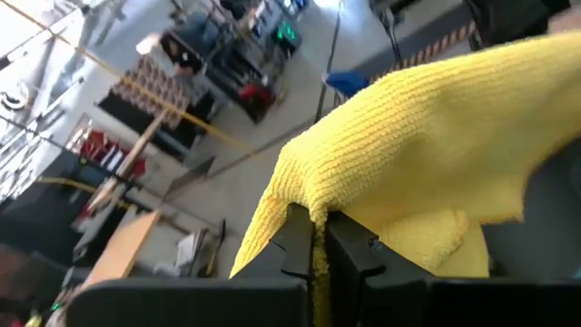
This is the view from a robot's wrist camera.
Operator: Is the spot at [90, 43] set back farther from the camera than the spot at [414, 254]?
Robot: yes
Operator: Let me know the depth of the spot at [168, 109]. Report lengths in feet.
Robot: 12.9
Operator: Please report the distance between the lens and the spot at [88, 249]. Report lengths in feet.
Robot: 8.9
